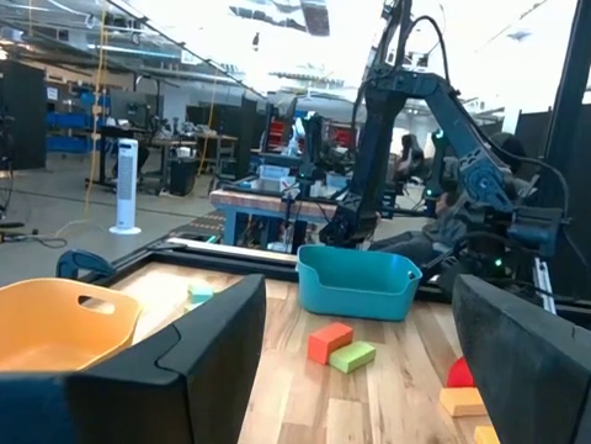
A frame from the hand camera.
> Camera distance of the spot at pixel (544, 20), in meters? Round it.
I'd say 3.70 m.
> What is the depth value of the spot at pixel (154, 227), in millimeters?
Depth: 3979 mm.
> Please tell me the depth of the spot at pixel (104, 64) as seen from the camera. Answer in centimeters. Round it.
Its depth is about 492 cm.
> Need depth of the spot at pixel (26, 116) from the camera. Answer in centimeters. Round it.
Somewhere near 419 cm.
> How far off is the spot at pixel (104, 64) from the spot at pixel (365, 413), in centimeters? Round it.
About 548 cm.
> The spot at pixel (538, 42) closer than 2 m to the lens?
no
